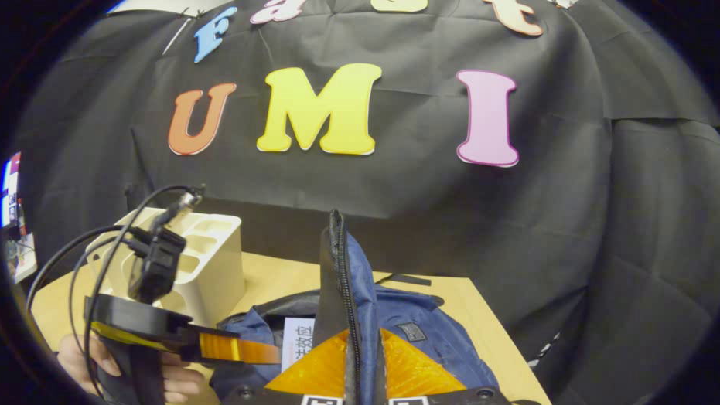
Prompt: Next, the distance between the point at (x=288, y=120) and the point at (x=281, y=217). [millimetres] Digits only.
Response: 323

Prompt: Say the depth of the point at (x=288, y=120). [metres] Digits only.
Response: 0.693

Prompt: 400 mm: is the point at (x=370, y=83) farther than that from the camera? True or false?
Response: true

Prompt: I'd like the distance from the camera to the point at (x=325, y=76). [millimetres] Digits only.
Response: 660

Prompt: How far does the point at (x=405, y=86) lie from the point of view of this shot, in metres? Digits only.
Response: 0.619

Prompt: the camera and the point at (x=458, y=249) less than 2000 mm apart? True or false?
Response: true

